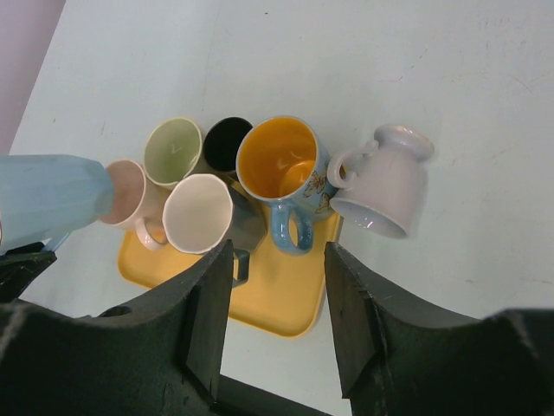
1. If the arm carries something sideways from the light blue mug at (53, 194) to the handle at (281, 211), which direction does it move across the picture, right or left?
right
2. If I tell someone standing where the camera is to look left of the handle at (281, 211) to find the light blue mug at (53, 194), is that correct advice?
yes
